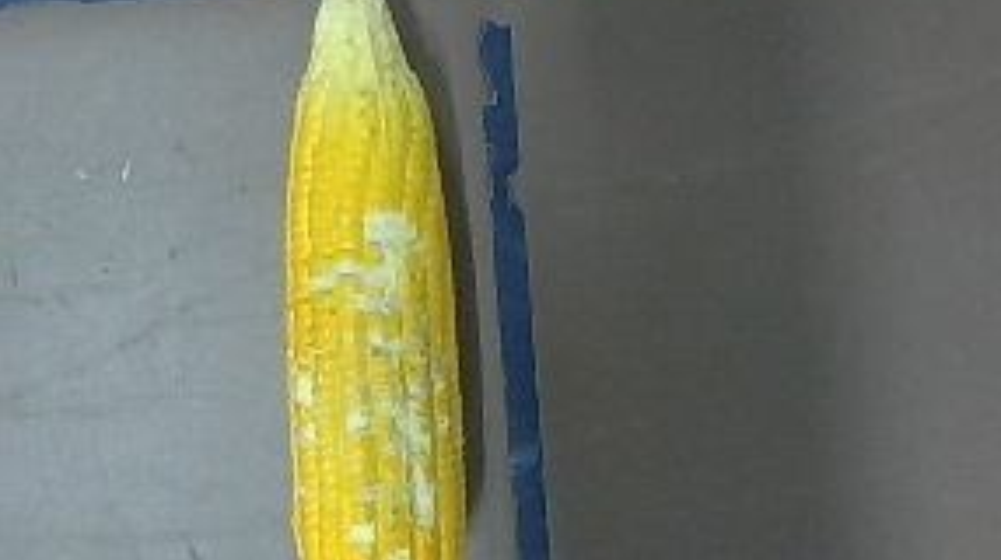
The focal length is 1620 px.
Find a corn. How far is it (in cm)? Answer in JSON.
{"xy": [376, 411], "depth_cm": 43.7}
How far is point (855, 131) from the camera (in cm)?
47.4
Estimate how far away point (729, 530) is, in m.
0.494
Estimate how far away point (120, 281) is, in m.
0.487
